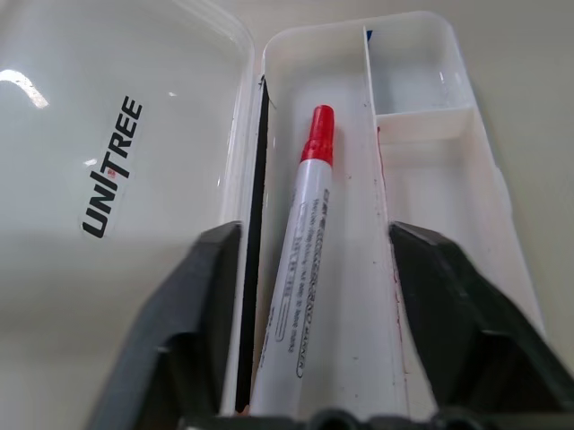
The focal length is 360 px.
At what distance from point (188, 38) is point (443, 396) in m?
0.161

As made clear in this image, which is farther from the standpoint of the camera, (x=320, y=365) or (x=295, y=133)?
(x=295, y=133)

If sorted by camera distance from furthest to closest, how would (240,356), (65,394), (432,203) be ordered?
(432,203)
(240,356)
(65,394)

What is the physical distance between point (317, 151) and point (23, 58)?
0.099 metres

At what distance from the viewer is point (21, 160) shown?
96 mm

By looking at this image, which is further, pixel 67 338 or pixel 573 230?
pixel 573 230

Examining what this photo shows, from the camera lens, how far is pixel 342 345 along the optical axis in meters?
0.114

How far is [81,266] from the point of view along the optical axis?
3.76 inches

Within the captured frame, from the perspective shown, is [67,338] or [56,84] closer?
[67,338]

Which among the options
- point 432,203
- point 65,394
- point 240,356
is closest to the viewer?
point 65,394

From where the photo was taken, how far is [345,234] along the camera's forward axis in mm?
132

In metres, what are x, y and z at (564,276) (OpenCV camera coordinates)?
(0.088, 0.019, 0.111)

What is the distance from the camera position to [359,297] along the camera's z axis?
4.72 inches

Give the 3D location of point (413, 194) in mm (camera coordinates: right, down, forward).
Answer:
(49, -8, 135)

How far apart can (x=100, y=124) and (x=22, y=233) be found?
0.043 meters

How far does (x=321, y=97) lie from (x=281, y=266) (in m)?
0.087

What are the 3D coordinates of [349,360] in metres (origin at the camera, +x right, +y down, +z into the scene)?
(0.020, 0.045, 0.111)

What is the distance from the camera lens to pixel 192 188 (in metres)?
0.128

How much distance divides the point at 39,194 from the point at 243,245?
0.062 metres

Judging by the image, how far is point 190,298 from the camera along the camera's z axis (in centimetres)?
6.9

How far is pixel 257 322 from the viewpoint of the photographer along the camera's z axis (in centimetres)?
11.8

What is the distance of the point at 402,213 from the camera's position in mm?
132

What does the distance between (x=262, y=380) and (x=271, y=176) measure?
78 mm
